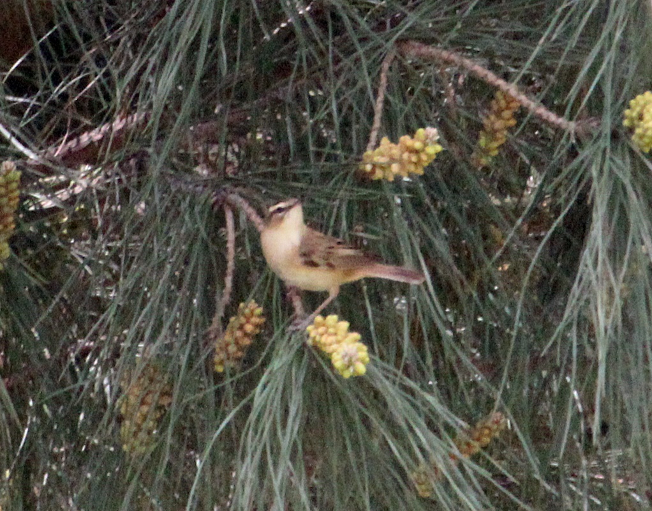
Query: Estimate how far from the lens the small brown bird near (x=319, y=256) is.
A: 7.0 inches B: 12.7 inches C: 22.9 inches D: 41.3 inches
Result: D
Query: So how far away from us is the thin twig near (x=486, y=77) in this picture?
A: 10.1 inches B: 19.6 inches C: 38.2 inches D: 5.2 inches
Result: C
Query: Checking: how far is the yellow-green pine cone near (x=143, y=407) from my camera right now?
A: 39.2 inches B: 60.6 inches
Result: A
Query: I'd like the distance from the camera to pixel (x=265, y=75).
A: 44.6 inches B: 21.3 inches C: 93.3 inches
Result: A
Query: Estimate the camera's range to pixel (x=381, y=234).
A: 175.7 inches B: 84.3 inches C: 40.5 inches D: 366.2 inches
Result: C
Query: What's the length of the vector from the thin twig near (x=486, y=77) to the small brown bird near (x=319, y=256)?
A: 13.0 inches B: 7.0 inches C: 24.3 inches D: 45.4 inches
Result: B
